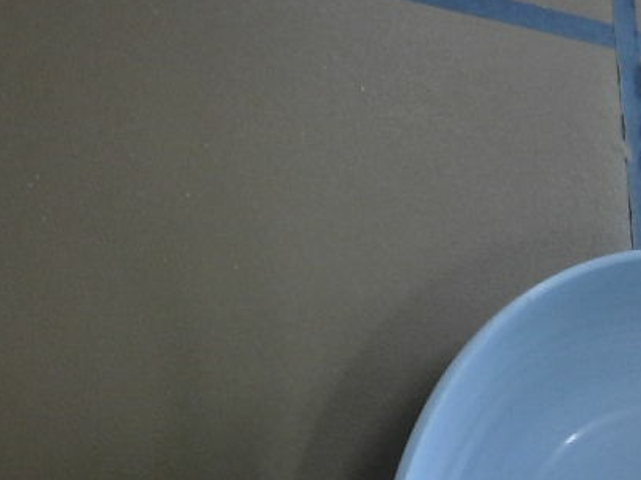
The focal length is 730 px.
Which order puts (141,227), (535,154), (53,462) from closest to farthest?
(53,462) → (141,227) → (535,154)

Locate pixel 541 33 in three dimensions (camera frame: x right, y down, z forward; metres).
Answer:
(0.080, -0.074, 0.262)

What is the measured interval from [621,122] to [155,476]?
0.200 metres

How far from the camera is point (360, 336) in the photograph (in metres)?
0.215

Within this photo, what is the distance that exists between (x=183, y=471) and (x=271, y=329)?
0.045 meters

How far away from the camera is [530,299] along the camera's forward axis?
0.638 feet

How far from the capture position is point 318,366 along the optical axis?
20.8cm

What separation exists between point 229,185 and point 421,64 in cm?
7.9

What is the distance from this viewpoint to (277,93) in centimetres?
22.4

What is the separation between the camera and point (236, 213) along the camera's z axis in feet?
0.699

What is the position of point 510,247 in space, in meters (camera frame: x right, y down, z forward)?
(0.063, 0.003, 0.240)

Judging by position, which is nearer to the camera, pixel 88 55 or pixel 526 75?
pixel 88 55

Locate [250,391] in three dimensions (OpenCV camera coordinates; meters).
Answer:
(-0.019, 0.042, 0.201)

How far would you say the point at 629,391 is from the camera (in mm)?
227

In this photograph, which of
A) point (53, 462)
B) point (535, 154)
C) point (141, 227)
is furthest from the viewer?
point (535, 154)

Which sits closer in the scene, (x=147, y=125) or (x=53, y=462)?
(x=53, y=462)

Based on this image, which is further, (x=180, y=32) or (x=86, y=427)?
(x=180, y=32)

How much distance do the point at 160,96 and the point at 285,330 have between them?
78 mm

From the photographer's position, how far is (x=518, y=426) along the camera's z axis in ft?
0.687

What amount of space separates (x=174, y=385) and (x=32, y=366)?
36 millimetres

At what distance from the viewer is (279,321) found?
0.209 meters

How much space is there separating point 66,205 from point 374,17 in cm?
11.5

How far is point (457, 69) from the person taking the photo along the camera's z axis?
0.247 metres
